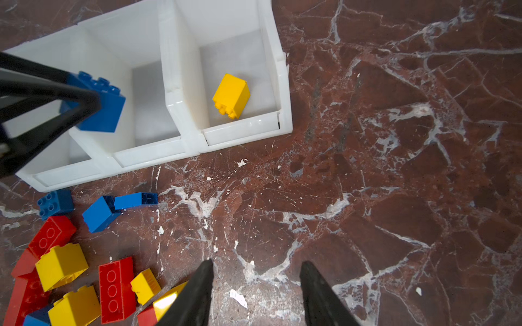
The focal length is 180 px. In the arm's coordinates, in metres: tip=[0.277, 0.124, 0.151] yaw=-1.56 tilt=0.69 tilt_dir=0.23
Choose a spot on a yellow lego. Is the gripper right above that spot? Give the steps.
Yellow lego: pixel (62, 264)
Spot straight below the gripper: (272, 230)
Gap right in the picture ≈ -0.275 m
Gap up in the picture ≈ -0.040 m
Picture right, in the arm's axes = (cos(yaw), sin(yaw)) = (cos(-1.56), sin(-1.56)) = (0.011, -1.000)
Picture up, in the arm's axes = (-sin(yaw), cos(yaw)) = (1.000, 0.011)
Move = gap right · picture right + gap up · picture up = -0.275 · (0.011, -1.000) + (-0.040) · (1.000, 0.011) = (-0.043, 0.275) m
Target = tip + move = (0.277, 0.124) + (-0.043, 0.275) = (0.234, 0.399) m
Length of the move = √((-0.043)² + 0.275²) = 0.278 m
Lined up (within 0.02 m)? 0.278 ≥ 0.02, so no
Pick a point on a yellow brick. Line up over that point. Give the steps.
Yellow brick: pixel (145, 287)
Spot straight below the gripper: (272, 230)
Gap right in the picture ≈ -0.160 m
Gap up in the picture ≈ -0.064 m
Picture right, in the arm's axes = (cos(yaw), sin(yaw)) = (cos(-1.56), sin(-1.56)) = (0.011, -1.000)
Picture up, in the arm's axes = (-sin(yaw), cos(yaw)) = (1.000, 0.011)
Move = gap right · picture right + gap up · picture up = -0.160 · (0.011, -1.000) + (-0.064) · (1.000, 0.011) = (-0.066, 0.159) m
Target = tip + move = (0.277, 0.124) + (-0.066, 0.159) = (0.211, 0.283) m
Length of the move = √((-0.066)² + 0.159²) = 0.172 m
Lined up before moving (within 0.02 m)? 0.172 ≥ 0.02, so no
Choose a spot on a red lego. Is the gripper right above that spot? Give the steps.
Red lego: pixel (117, 273)
Spot straight below the gripper: (272, 230)
Gap right in the picture ≈ -0.199 m
Gap up in the picture ≈ -0.050 m
Picture right, in the arm's axes = (cos(yaw), sin(yaw)) = (cos(-1.56), sin(-1.56)) = (0.011, -1.000)
Picture up, in the arm's axes = (-sin(yaw), cos(yaw)) = (1.000, 0.011)
Move = gap right · picture right + gap up · picture up = -0.199 · (0.011, -1.000) + (-0.050) · (1.000, 0.011) = (-0.052, 0.198) m
Target = tip + move = (0.277, 0.124) + (-0.052, 0.198) = (0.225, 0.322) m
Length of the move = √((-0.052)² + 0.198²) = 0.205 m
Lined up (within 0.02 m)? 0.205 ≥ 0.02, so no
